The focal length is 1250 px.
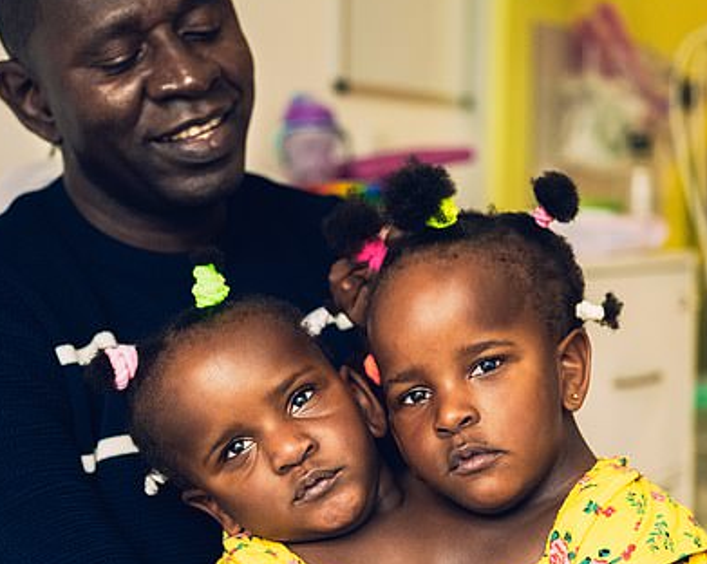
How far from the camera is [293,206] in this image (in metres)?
1.51

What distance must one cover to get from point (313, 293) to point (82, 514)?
44 cm

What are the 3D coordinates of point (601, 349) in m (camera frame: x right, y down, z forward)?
(0.45, 0.12, 2.23)

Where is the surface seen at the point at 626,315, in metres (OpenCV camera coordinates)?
(0.50, 0.06, 2.28)

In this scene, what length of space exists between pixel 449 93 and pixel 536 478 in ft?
6.28

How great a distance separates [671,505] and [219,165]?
58 centimetres

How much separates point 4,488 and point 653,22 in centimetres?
297

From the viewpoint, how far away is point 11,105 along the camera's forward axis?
4.53 feet

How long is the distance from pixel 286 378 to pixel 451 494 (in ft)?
0.58

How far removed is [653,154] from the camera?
3394 millimetres

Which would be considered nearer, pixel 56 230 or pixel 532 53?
pixel 56 230

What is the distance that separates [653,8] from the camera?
3.62m

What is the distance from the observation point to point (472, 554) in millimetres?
1080

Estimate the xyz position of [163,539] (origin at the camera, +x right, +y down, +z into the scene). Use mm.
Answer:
(-185, 250, 1202)

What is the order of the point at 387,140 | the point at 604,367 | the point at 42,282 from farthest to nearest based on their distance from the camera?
the point at 387,140 → the point at 604,367 → the point at 42,282

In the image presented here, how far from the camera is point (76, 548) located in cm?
102

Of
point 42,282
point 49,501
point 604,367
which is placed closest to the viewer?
point 49,501

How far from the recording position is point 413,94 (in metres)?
2.73

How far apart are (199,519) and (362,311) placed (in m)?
0.26

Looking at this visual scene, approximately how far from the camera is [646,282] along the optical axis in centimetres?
236

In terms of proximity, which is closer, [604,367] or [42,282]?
[42,282]

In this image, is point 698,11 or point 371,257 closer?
point 371,257

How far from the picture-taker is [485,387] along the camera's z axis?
41.3 inches
